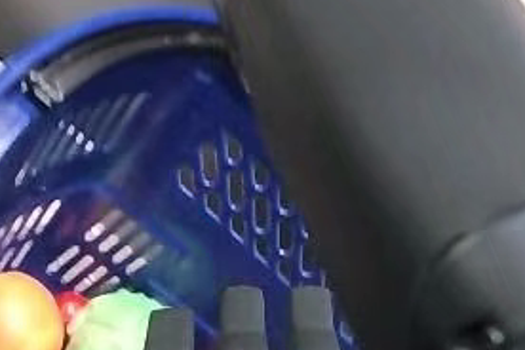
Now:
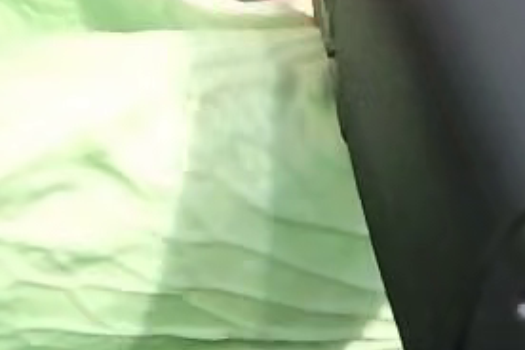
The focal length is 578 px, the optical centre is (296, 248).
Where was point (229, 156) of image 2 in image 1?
out of view
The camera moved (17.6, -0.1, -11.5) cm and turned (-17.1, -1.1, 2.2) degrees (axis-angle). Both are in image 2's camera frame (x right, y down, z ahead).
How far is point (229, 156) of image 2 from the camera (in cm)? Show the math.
Match in image 1: out of view, so can't triangulate
Depth by eye ≈ 9.5 cm
